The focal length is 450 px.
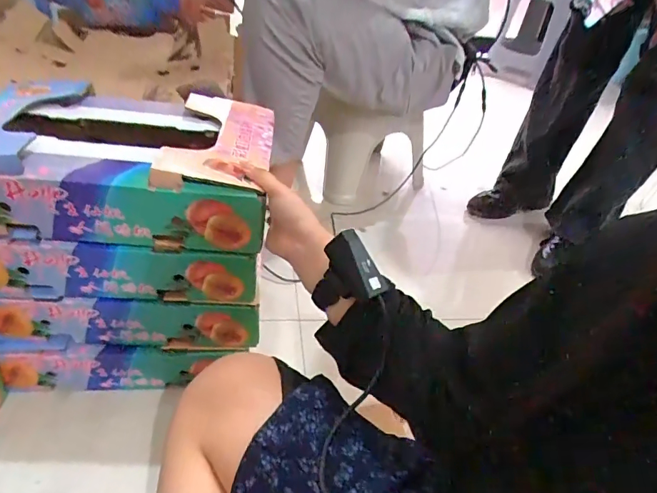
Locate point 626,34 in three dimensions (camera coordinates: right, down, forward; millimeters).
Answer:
(672, -480, 1056)

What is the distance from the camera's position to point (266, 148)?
0.587 m

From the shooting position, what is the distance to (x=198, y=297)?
0.600 m

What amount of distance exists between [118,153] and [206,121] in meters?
0.135

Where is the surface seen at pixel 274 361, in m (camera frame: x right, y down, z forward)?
(-0.061, 0.129, 0.495)

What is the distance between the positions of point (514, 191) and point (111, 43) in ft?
3.906

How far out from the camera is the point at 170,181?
48.6cm

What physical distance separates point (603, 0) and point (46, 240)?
1093 millimetres

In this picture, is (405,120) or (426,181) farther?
(405,120)

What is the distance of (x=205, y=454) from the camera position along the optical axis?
41.7cm

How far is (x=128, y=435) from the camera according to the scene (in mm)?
615

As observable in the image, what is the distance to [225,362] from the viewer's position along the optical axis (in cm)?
47.1

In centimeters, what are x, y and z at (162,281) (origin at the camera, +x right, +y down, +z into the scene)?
(-22.0, 4.6, 57.7)

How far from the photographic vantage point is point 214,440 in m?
0.418

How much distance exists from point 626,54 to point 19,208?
1276 mm

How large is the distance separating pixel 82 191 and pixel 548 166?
119.0 cm

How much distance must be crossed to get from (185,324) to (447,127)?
2.920ft

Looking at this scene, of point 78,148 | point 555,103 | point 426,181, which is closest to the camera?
point 78,148

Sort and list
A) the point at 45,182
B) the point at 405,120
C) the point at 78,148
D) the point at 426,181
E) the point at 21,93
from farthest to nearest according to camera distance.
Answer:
the point at 405,120 → the point at 426,181 → the point at 21,93 → the point at 78,148 → the point at 45,182

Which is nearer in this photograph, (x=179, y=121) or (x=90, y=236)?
(x=90, y=236)

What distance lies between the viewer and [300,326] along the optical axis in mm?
869

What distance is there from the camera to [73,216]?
19.90 inches

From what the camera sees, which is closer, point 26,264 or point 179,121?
point 26,264
